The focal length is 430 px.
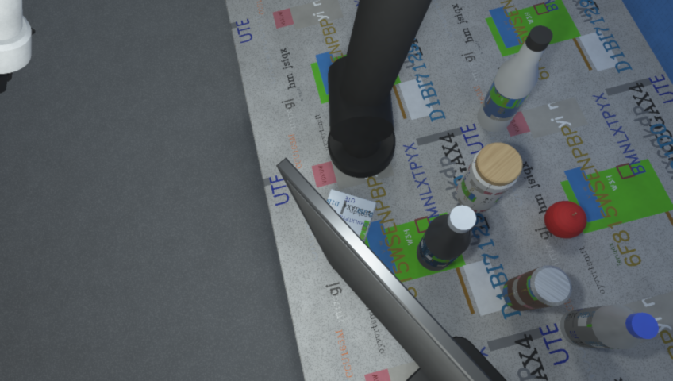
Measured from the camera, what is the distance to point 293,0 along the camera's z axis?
915 millimetres

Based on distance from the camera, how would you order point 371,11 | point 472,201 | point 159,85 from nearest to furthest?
1. point 371,11
2. point 472,201
3. point 159,85

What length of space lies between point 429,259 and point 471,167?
0.151 m

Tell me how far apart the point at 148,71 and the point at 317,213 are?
1638 mm

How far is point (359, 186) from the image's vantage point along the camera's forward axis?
2.525ft

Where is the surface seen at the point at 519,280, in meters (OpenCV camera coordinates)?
(0.265, 0.130, 0.620)

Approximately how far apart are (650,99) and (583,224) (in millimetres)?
310

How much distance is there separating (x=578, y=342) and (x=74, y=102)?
1.774 metres

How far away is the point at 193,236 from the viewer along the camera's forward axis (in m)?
1.428

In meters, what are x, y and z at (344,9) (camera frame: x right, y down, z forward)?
(0.017, -0.378, 0.898)

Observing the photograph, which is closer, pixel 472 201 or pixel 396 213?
pixel 472 201

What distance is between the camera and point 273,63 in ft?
2.846

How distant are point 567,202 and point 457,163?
0.186m

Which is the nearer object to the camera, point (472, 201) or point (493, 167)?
point (493, 167)

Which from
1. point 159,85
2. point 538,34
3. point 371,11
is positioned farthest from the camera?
point 159,85

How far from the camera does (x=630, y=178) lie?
2.428ft

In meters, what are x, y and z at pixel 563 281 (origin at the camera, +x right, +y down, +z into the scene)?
(0.299, 0.120, 0.566)

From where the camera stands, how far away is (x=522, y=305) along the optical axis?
0.634m

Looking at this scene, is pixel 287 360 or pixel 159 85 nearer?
pixel 287 360

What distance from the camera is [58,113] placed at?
5.323ft

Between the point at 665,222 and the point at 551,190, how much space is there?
184 mm

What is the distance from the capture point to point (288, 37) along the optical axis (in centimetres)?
88.5

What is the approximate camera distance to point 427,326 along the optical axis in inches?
8.90
